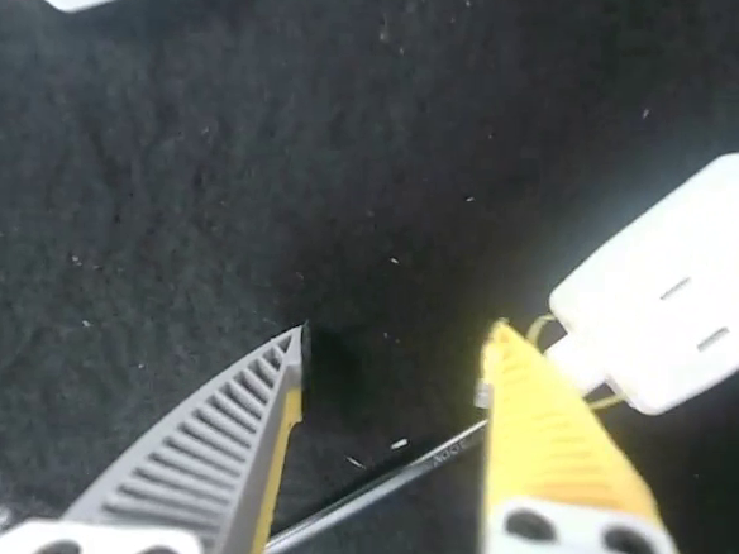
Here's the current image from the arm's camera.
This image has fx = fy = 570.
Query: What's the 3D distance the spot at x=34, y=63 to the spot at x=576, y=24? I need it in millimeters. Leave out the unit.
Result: 111
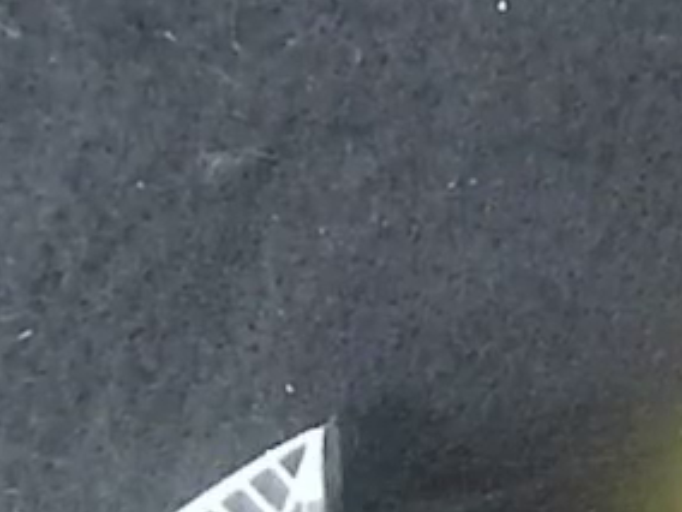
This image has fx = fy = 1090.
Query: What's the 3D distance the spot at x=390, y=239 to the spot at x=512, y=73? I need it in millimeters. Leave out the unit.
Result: 24
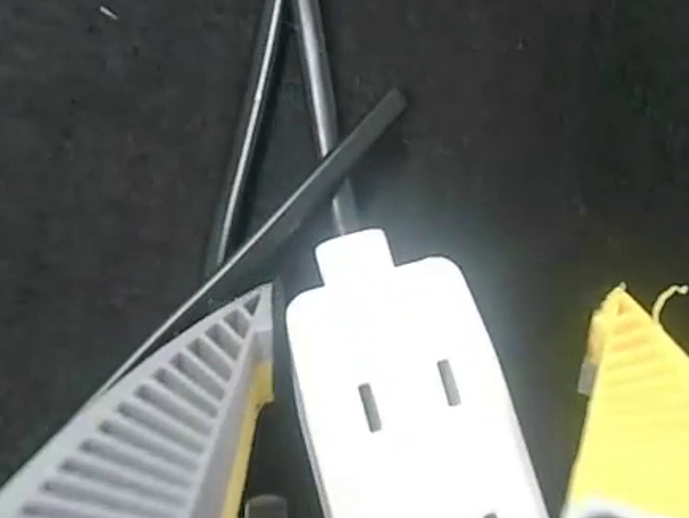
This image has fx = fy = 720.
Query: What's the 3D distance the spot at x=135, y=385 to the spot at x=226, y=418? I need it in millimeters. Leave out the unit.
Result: 13
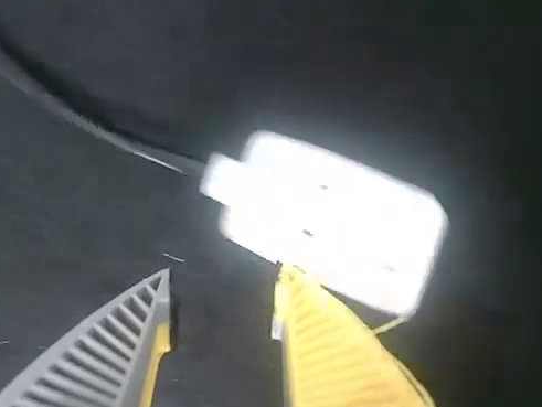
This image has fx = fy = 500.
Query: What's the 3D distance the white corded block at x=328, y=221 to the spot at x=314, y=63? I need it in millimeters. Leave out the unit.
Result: 44
